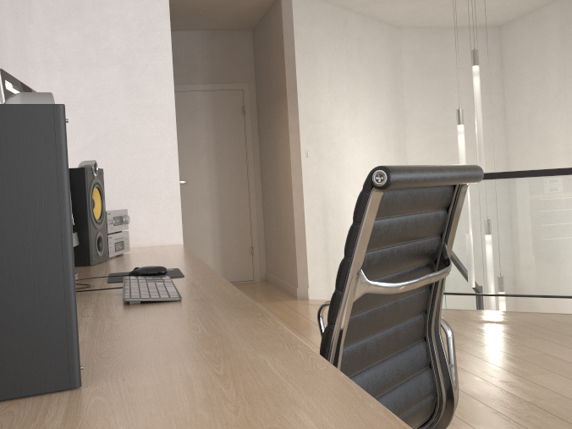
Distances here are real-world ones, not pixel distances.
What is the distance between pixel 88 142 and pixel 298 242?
351cm

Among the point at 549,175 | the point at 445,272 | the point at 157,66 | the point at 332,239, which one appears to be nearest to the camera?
the point at 445,272

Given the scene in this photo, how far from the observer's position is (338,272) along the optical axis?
1.22 metres

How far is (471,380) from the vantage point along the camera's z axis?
11.9 feet

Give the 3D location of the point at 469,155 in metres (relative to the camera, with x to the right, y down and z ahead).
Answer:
(2.09, -0.68, 8.56)

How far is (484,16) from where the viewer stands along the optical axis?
8.02m

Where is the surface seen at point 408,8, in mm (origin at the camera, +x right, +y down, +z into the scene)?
(1217, -2055, 7418)

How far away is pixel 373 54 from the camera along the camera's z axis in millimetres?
7779

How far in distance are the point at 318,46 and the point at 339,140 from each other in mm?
904

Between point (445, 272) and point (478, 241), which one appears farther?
point (478, 241)

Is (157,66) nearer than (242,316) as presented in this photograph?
No

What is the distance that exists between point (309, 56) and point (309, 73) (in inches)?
6.1

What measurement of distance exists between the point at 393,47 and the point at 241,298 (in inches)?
279

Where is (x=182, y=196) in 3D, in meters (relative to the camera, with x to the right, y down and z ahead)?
(-1.09, -0.19, 7.89)

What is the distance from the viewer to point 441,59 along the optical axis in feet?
27.8

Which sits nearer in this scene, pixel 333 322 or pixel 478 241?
pixel 333 322

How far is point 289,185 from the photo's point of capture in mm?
6675

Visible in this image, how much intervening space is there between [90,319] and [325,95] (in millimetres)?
5727

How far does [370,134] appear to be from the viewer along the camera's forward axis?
25.1 feet

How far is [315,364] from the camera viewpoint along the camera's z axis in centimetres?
92

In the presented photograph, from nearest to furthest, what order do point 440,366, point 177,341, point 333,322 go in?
point 177,341 → point 333,322 → point 440,366

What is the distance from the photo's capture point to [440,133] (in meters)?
8.48

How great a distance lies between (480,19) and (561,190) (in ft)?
11.7
